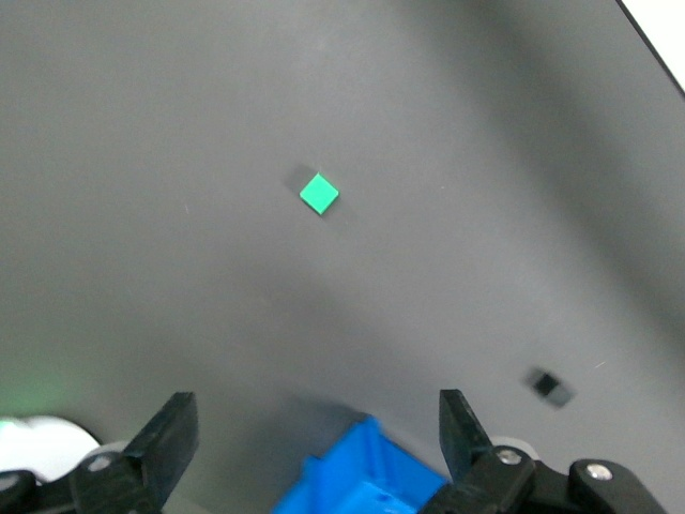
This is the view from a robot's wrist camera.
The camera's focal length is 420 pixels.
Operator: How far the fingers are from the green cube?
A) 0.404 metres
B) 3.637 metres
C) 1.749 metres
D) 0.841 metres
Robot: A
